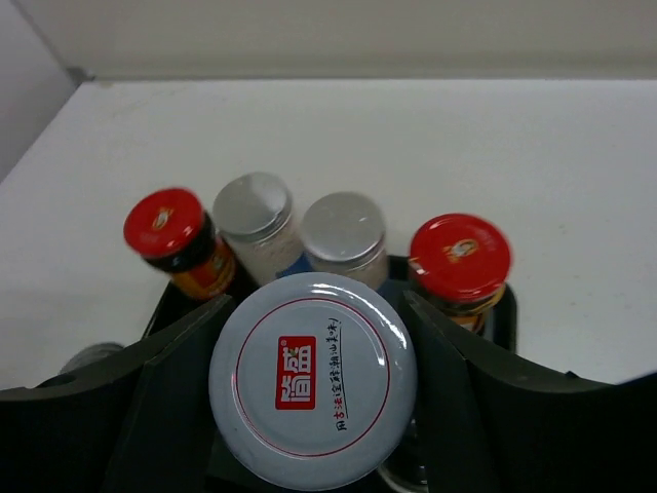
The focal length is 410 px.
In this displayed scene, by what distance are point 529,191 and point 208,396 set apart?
42.9 centimetres

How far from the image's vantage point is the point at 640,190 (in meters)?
0.42

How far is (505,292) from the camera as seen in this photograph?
0.36 metres

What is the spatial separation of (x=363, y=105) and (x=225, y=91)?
0.23m

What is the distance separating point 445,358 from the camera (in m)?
0.09

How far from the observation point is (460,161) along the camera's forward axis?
1.577ft

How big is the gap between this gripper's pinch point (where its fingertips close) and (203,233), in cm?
20.4

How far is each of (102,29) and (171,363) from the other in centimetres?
77.3

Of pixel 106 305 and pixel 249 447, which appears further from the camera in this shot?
pixel 106 305

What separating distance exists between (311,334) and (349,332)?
1.0cm

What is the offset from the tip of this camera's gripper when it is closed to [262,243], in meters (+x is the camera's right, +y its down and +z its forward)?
(-0.045, -0.024, 0.147)

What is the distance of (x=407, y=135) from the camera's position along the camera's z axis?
20.37 inches

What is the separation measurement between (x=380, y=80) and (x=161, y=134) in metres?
0.33

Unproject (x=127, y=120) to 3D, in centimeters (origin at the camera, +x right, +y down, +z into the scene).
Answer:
(-31.9, -20.4, 63.2)

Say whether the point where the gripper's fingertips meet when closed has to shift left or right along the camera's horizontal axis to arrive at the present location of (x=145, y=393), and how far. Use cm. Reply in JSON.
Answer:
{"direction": "left", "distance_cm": 3.1}

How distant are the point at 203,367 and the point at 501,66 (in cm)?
60.0

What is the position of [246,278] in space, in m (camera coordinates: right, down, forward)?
(-0.086, 0.030, 0.415)

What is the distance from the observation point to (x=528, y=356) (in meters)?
0.35

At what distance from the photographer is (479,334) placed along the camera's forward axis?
338 millimetres

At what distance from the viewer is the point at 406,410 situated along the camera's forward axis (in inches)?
4.00

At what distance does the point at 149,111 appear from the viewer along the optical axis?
0.64m

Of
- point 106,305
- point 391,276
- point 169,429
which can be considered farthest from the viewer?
point 106,305

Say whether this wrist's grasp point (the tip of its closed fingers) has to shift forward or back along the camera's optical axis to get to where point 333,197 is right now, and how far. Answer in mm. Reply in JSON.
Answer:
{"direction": "forward", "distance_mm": 139}

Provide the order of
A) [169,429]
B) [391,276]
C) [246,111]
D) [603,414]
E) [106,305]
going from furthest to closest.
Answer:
[246,111]
[106,305]
[391,276]
[169,429]
[603,414]

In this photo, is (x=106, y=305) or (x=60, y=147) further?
(x=60, y=147)

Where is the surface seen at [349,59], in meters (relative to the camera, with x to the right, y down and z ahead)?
(0.029, -0.287, 0.605)

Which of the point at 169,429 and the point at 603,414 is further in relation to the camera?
the point at 169,429
